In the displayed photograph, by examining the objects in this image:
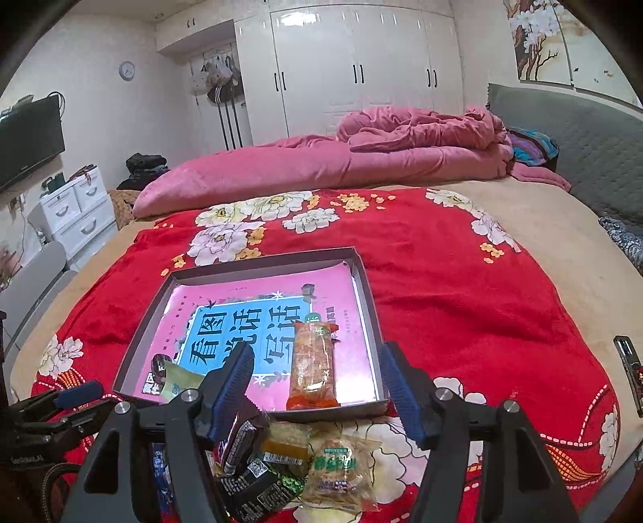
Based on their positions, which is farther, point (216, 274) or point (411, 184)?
point (411, 184)

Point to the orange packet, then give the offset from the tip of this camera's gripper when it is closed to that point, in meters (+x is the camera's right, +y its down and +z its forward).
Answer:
(312, 362), offset (-0.007, 0.037, 0.089)

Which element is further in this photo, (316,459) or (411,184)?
(411,184)

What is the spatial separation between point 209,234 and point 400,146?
1.953 feet

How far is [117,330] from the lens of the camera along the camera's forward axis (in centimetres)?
30.3

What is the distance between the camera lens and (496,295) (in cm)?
26.1

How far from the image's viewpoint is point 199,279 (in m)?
0.365

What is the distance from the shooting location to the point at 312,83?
1.892 m

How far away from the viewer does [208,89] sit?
2.261 metres

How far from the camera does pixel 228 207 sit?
582 mm

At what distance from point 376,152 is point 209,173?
51.2 cm

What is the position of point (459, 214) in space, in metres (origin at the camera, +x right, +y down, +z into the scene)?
(0.278, -0.134, 0.420)

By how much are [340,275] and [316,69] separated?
2.565 metres

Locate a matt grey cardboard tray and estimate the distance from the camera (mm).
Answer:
[367,297], 278 mm

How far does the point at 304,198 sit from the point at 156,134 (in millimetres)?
2591

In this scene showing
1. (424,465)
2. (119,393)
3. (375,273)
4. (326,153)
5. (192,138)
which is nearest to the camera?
(424,465)

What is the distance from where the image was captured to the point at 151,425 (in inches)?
2.25

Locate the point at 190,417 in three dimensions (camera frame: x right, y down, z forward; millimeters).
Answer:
(-40, 43, 62)

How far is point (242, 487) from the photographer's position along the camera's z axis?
0.127m
